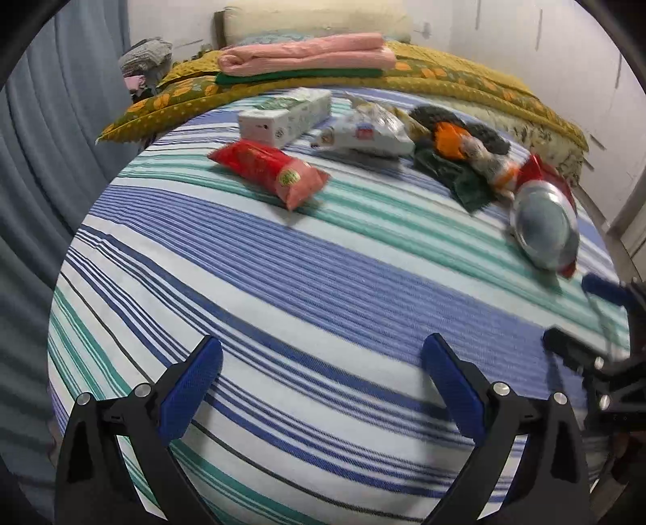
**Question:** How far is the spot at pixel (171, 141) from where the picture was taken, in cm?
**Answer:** 27.3

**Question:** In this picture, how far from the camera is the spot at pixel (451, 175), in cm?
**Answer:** 18.5

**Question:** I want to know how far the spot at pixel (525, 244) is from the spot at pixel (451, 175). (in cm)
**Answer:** 8.7

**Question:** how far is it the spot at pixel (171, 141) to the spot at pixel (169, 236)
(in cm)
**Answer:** 21.9

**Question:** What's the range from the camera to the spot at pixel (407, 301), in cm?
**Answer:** 13.1

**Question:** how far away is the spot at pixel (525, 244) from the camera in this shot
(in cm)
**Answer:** 14.2

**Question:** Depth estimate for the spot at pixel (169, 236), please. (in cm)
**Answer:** 16.2

